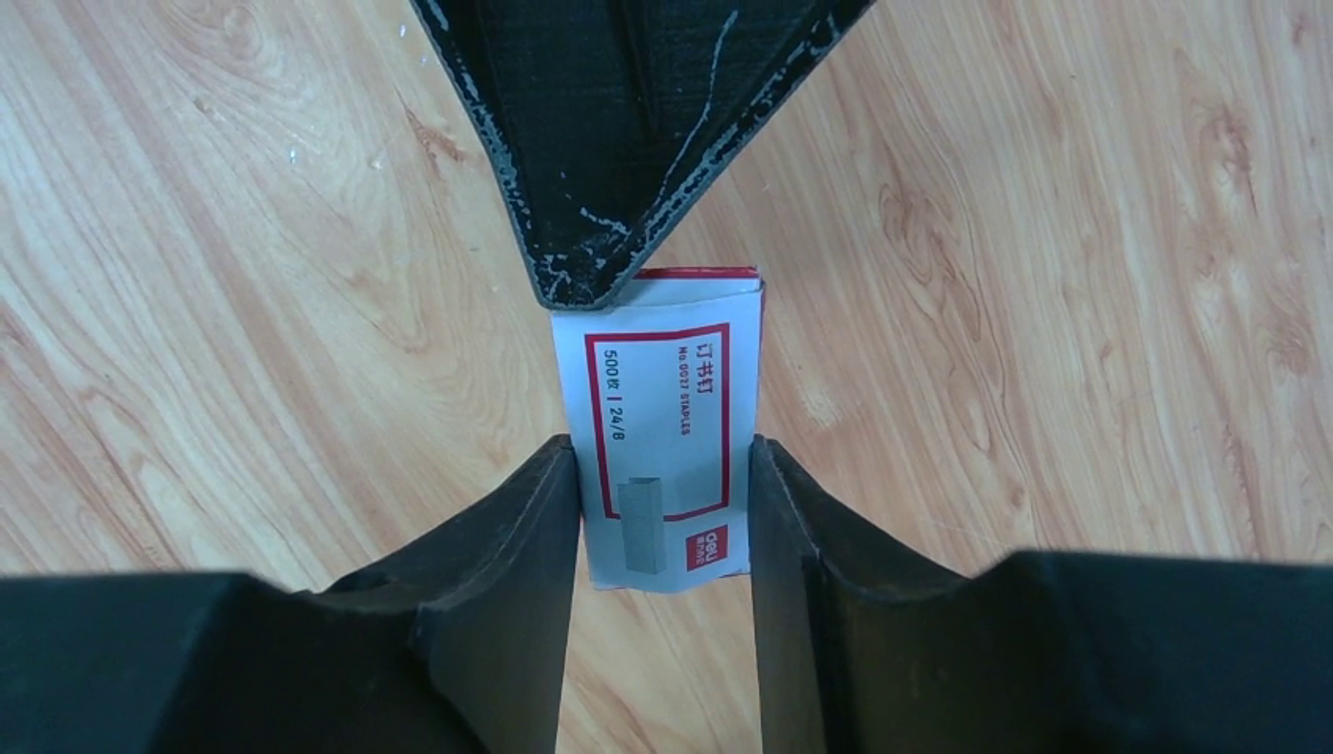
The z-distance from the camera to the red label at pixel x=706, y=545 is 146mm.
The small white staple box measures 37mm across.
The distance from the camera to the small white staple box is 123mm.
